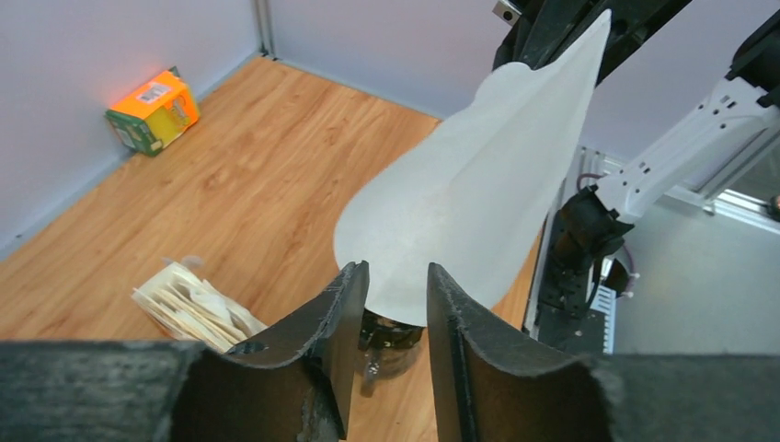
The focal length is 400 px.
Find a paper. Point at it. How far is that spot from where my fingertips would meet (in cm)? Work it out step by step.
Where the fingertips would meet: at (393, 271), depth ≈ 14.9 cm
Paper: at (451, 211), depth ≈ 15.6 cm
Ahead = object depth - fingertip depth = 15.6 - 14.9 = 0.7 cm
Right of the fingertips ≈ 2.2 cm
Down from the fingertips ≈ -2.3 cm
Total distance = sqrt(ahead^2 + right^2 + down^2) = sqrt(0.7^2 + 2.2^2 + (-2.3)^2) = 3.3 cm
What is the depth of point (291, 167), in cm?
71.7
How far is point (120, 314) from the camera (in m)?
0.52
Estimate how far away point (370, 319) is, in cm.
39.1
